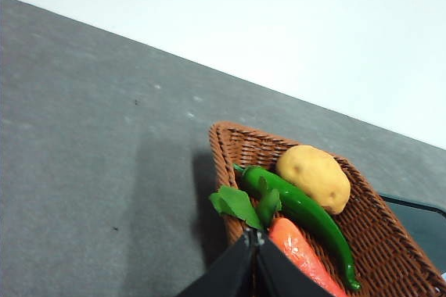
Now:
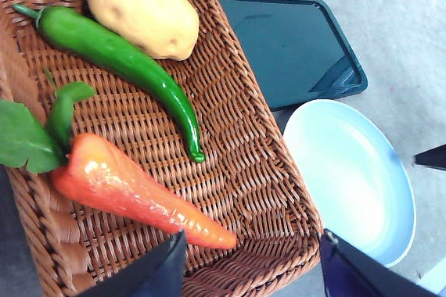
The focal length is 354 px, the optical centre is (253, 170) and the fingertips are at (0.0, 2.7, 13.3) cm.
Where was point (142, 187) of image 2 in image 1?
[318, 271]
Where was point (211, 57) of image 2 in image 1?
[360, 214]
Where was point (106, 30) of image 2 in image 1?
[286, 182]
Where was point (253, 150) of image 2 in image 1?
[410, 285]
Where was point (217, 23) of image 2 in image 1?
[365, 189]
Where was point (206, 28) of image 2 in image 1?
[355, 195]
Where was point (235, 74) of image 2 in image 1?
[384, 223]
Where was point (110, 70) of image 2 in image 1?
[283, 210]
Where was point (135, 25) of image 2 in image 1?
[308, 178]
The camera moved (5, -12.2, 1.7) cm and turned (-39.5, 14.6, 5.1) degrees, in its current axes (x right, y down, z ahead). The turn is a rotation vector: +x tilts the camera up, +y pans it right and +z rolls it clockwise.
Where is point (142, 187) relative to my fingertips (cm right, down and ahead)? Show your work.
In image 1: (318, 271)
Lens distortion: small
With the camera's turn undone = (318, 271) rotated by (39.5, -14.6, -5.1) degrees = (222, 12)
Disparity in y = 12 - 187 = -175 px
Pixels from centre = 12 - 170 = -158 px
Depth = (focal length · move down - pixels from centre · move ahead) / disparity = (354 · (-12.2) - (-158) · 1.7) / (-175) = (-4318.8 - (-268.6)) / (-175) = -4050.2 / (-175) = 23.1 cm
Right of the camera = (x - centre x) · depth / focal length = (142 - 253) · 23.1 / 354 = -7.2 cm
Down from the camera = (y - centre y) · depth / focal length = (187 - 170) · 23.1 / 354 = 1.1 cm
Offset = (right, down, depth) - fingertips = (-7.2, 1.1, 23.1) - (0.0, 2.7, 13.3) = (-7.2, -1.6, 9.8) cm
If I closed now, would that point be between the fingertips? no
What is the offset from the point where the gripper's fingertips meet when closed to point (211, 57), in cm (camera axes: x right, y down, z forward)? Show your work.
In image 1: (360, 214)
Lens distortion: small
With the camera's turn undone = (360, 214) rotated by (39.5, -14.6, -5.1) degrees = (265, -59)
Disparity in y = -59 - 57 = -116 px
Pixels from centre = -59 - 170 = -229 px
Depth = (focal length · move down - pixels from centre · move ahead) / disparity = (354 · (-12.2) - (-229) · 1.7) / (-116) = (-4318.8 - (-389.3)) / (-116) = -3929.5 / (-116) = 33.9 cm
Right of the camera = (x - centre x) · depth / focal length = (211 - 253) · 33.9 / 354 = -4.0 cm
Down from the camera = (y - centre y) · depth / focal length = (57 - 170) · 33.9 / 354 = -10.8 cm
Offset = (right, down, depth) - fingertips = (-4.0, -10.8, 33.9) - (0.0, 2.7, 13.3) = (-4.0, -13.5, 20.6) cm
If I closed now, would that point be between the fingertips? no
